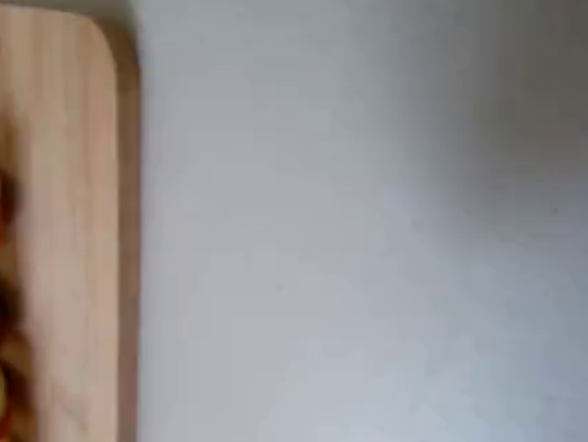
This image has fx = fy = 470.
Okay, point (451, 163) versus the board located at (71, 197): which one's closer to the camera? point (451, 163)
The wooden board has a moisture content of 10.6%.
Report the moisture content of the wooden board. The wooden board's moisture content is 10.6%.
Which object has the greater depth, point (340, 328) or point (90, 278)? point (90, 278)
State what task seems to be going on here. The task isn't clear, though it may involve the reddish items partly visible on the wooden board.
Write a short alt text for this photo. A blurry view of a light wooden board with rounded corners at the left of a plain pale grey surface.
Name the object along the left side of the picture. A light wooden board
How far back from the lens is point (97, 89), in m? 0.146
